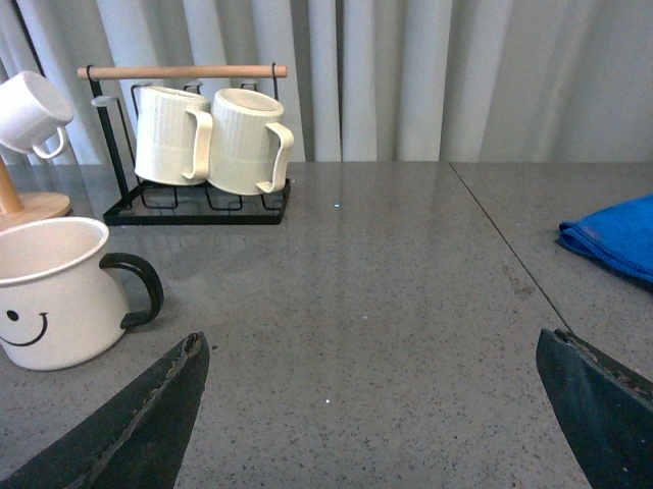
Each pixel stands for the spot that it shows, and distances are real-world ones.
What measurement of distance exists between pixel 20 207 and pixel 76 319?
0.363 meters

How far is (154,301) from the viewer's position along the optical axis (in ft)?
1.027

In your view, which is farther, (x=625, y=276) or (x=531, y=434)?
(x=625, y=276)

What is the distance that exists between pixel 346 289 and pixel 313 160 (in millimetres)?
417

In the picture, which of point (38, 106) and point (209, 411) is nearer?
point (209, 411)

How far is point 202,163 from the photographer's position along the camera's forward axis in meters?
0.450

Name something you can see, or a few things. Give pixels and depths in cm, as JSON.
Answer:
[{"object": "cup", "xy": [56, 290], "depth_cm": 26.8}, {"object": "blue cloth", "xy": [617, 237], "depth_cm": 42.1}]

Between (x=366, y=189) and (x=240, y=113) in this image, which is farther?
(x=366, y=189)

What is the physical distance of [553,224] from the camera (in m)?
0.505

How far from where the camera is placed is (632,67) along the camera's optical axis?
2.150 ft

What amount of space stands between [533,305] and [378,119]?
456 millimetres

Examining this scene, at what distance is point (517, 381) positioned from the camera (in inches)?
11.39

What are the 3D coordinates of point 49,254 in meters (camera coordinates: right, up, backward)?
(-0.231, -0.004, -0.335)

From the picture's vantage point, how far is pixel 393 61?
2.208ft

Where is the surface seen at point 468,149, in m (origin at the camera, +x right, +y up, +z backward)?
(0.258, 0.182, -0.735)

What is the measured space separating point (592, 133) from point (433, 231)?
451 millimetres

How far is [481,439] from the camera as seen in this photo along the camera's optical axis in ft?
0.820

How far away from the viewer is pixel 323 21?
0.618 meters
